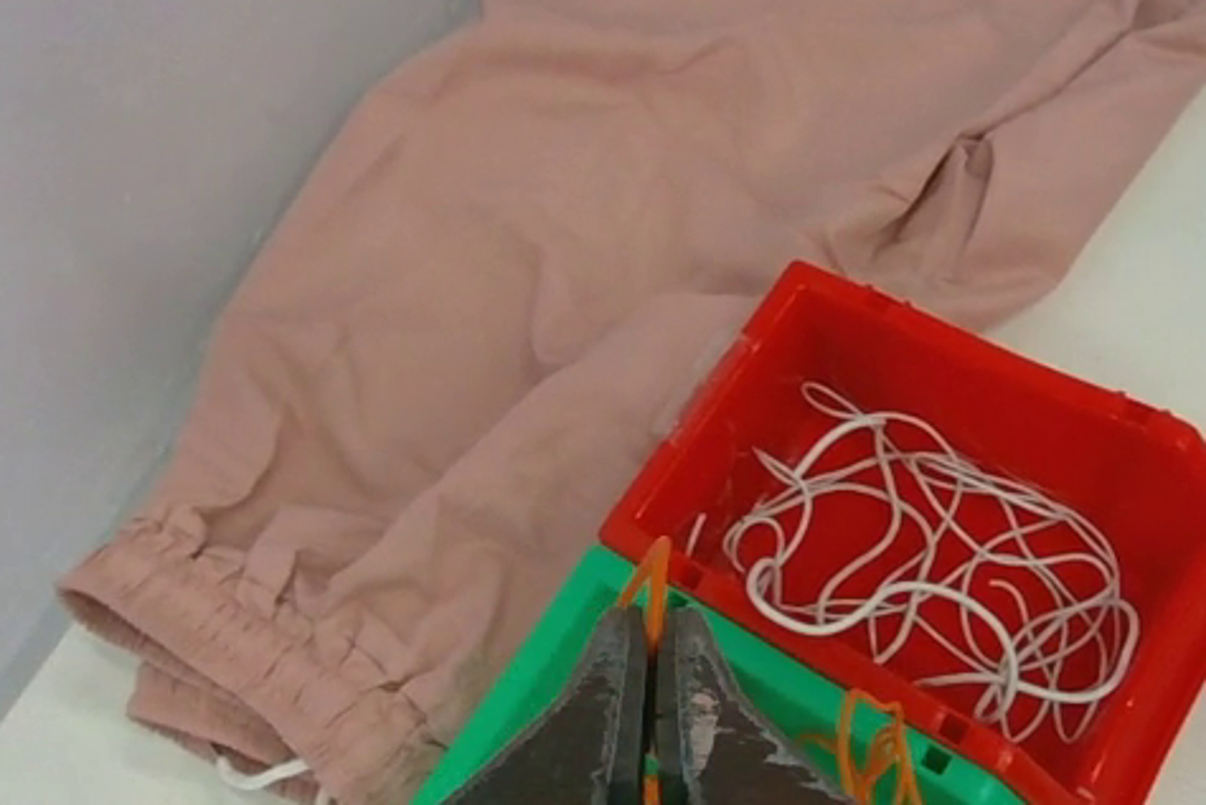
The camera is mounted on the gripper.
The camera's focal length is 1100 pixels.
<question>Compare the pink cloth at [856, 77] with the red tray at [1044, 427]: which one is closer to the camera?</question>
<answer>Between the pink cloth at [856, 77] and the red tray at [1044, 427], the one that comes first in depth is the red tray.</answer>
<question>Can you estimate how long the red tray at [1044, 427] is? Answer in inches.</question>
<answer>The maximum extent of the red tray at [1044, 427] is roughly 7 inches.</answer>
